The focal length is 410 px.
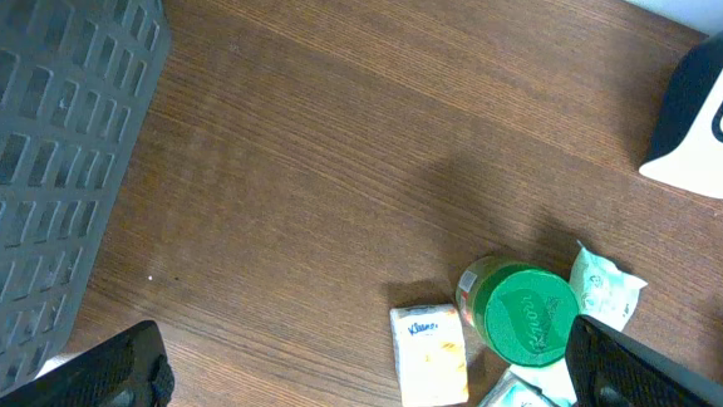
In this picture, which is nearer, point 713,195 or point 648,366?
point 648,366

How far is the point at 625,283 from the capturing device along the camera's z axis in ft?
1.072

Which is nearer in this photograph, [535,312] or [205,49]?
[535,312]

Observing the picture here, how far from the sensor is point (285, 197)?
35.5 centimetres

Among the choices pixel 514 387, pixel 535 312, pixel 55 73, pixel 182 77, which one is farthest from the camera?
pixel 182 77

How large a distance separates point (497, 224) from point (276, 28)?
0.260 meters

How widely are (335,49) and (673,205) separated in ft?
1.090

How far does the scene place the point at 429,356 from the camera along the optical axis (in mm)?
328

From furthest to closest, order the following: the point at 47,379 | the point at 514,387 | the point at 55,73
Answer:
the point at 514,387
the point at 55,73
the point at 47,379

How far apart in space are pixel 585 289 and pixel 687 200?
0.148 metres

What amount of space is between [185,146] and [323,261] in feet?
0.513

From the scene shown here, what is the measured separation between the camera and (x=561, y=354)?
0.269 metres

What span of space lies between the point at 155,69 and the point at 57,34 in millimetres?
129

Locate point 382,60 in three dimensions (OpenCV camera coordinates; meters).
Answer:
(0.019, -0.126, 0.358)

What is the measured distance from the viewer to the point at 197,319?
1.152 ft

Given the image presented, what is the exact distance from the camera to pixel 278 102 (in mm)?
357

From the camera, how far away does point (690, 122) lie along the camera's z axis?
0.299 m

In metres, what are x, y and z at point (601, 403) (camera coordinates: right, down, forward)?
(0.049, 0.041, 0.082)

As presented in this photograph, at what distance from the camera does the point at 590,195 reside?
356 millimetres

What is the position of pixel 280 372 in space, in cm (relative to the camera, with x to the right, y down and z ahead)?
(-6.9, 14.4, 35.0)

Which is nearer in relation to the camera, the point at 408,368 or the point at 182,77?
the point at 408,368

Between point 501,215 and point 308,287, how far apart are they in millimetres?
179

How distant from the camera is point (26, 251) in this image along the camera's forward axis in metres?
0.253
